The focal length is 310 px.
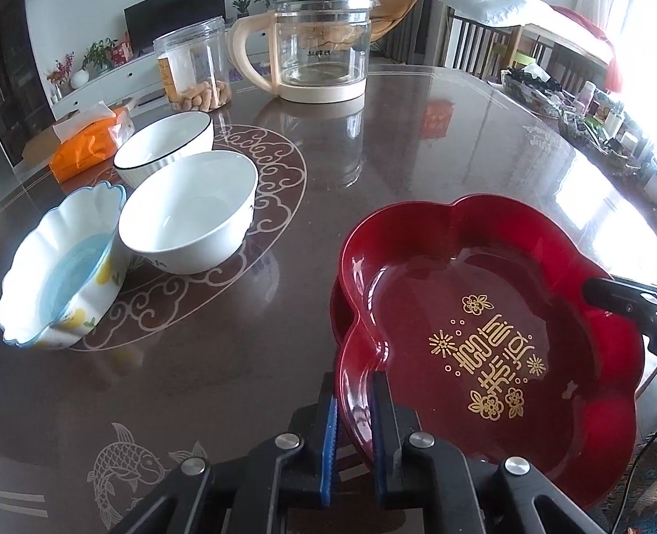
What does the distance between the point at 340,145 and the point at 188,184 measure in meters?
0.176

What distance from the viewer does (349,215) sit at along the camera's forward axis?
263 millimetres

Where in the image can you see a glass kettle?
(319,44)

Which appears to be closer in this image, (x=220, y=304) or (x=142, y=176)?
(x=220, y=304)

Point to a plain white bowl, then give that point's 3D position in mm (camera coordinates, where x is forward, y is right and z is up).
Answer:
[189,211], at (243, -119, 49)

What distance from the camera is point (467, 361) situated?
140mm

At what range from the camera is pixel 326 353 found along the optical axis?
18.9 centimetres

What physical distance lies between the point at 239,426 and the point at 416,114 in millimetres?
435

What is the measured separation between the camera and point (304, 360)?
0.186 meters

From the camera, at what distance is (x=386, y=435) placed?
0.073 meters

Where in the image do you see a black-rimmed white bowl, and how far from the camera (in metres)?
[164,146], 0.305 metres

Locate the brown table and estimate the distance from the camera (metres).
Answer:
(427, 159), 0.320 metres

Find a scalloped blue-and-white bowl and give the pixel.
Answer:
(59, 269)

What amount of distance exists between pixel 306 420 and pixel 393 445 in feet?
0.090

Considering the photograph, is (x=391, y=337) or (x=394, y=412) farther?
(x=391, y=337)

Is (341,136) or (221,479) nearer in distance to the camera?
(221,479)

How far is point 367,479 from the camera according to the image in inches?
5.52

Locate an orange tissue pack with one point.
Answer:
(87, 141)

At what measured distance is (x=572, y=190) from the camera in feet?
1.002

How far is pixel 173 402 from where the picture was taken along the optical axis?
16.9 cm

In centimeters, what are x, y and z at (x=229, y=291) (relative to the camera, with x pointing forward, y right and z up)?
(21.9, -7.3, -1.7)

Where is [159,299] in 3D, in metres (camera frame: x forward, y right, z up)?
(0.217, -0.134, -0.022)

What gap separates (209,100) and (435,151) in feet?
1.133
